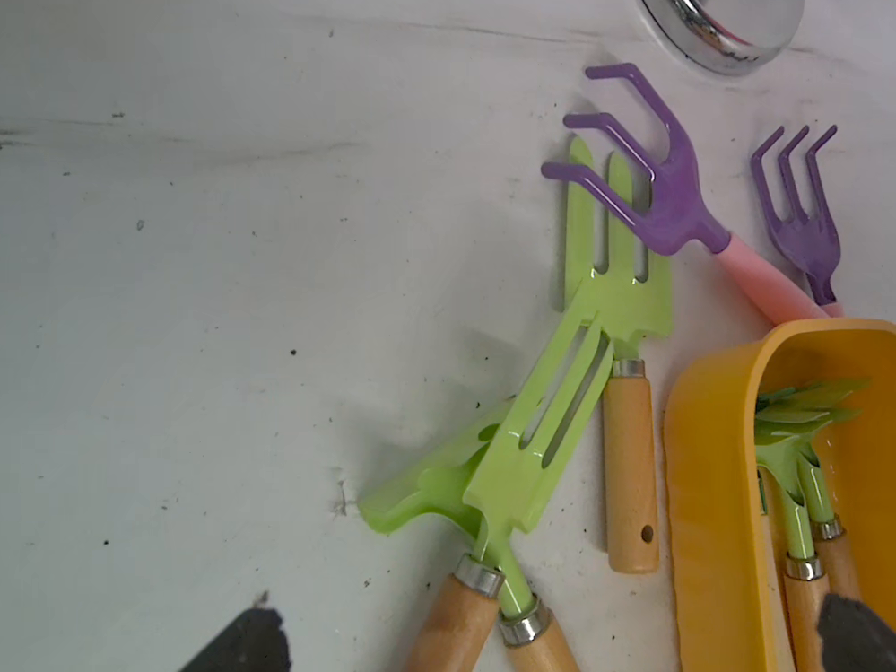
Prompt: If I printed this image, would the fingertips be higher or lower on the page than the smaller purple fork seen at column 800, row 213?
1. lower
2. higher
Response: 1.

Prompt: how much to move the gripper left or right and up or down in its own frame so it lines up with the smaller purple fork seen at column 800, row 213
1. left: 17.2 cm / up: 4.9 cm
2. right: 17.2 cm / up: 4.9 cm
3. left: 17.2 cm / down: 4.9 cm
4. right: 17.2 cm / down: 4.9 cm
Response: 4.

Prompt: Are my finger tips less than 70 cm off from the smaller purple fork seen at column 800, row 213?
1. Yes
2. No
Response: 1.

